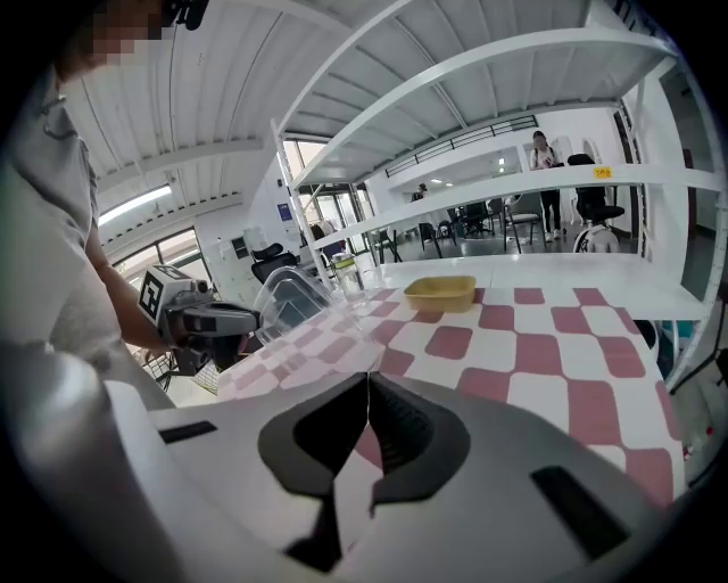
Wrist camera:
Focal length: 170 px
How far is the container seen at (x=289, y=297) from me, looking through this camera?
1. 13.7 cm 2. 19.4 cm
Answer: 2.
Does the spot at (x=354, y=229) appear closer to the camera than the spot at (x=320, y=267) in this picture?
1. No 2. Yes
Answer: 2.
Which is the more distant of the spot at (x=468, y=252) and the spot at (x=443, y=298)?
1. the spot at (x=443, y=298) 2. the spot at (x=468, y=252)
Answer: 2.
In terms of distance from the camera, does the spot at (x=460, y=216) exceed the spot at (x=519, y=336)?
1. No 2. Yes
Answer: 2.
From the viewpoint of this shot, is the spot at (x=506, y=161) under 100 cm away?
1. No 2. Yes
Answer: 1.
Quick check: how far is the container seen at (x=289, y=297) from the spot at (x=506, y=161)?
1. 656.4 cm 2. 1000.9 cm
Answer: 1.
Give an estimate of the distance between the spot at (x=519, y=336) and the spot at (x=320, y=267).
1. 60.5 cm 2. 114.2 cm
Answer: 2.
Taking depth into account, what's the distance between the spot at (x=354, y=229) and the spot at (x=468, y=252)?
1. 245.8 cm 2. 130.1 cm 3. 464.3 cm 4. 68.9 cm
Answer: 1.
